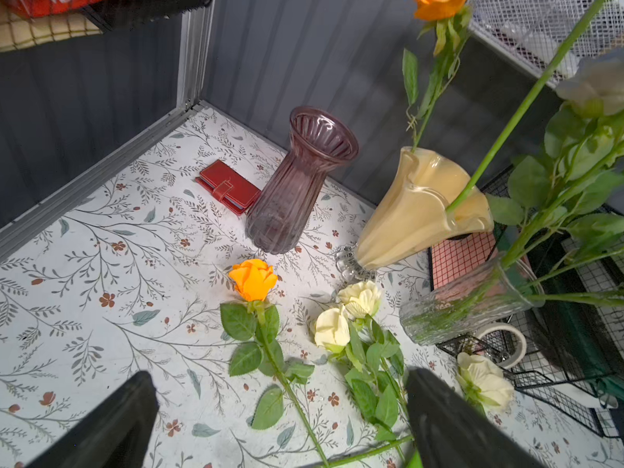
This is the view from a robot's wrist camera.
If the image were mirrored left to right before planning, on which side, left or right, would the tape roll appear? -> Left.
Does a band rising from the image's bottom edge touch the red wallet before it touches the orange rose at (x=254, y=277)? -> No.
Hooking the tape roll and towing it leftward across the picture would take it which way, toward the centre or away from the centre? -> Toward the centre.
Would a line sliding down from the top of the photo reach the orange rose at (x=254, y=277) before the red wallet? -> No.
